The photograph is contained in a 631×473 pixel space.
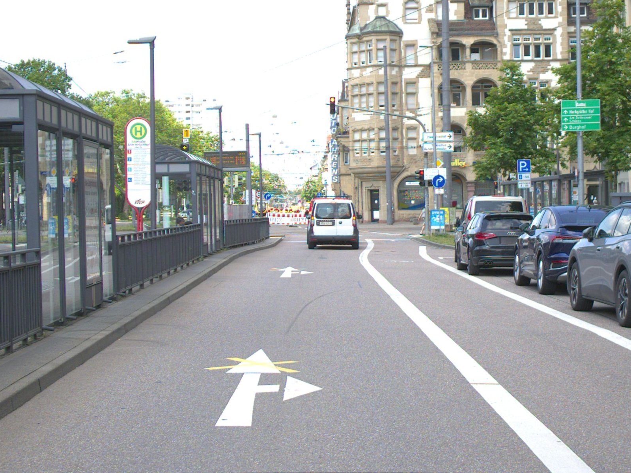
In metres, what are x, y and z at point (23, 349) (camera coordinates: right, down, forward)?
(-2.73, 1.04, 12.66)

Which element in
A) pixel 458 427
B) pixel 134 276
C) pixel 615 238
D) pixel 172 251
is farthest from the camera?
pixel 172 251

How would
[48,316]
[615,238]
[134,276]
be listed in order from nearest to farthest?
1. [48,316]
2. [615,238]
3. [134,276]

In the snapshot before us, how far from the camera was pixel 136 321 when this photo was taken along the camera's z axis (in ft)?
53.8

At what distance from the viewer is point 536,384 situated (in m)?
11.6

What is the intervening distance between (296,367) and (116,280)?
6034 mm

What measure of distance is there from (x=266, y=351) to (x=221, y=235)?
77.6ft

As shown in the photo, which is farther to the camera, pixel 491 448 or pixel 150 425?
pixel 150 425

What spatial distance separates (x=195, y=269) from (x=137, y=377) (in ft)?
56.4

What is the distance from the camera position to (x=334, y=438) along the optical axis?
8879 millimetres

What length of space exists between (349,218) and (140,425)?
38724 millimetres

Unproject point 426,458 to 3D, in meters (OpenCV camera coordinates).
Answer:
(0.67, 1.33, 8.17)

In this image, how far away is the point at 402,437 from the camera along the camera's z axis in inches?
351

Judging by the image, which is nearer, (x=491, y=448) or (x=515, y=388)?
(x=491, y=448)

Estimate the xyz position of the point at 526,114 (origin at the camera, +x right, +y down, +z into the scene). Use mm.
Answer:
(8868, -5082, 56653)

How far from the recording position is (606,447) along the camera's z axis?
8.58 meters

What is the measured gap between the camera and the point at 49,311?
14.0 m

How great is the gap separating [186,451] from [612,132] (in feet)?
105

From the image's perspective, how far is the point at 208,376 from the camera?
40.0ft

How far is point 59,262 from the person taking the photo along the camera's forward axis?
14.8 meters

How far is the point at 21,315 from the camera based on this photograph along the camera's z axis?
12.7 m

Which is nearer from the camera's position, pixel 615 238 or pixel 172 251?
pixel 615 238

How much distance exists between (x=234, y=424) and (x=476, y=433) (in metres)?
1.72
